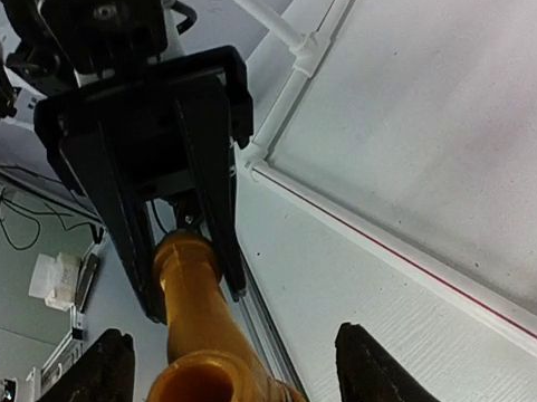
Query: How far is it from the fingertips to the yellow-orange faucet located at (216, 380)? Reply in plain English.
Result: The Euclidean distance from the gripper fingertips to the yellow-orange faucet located at (216, 380) is 2.2 cm.
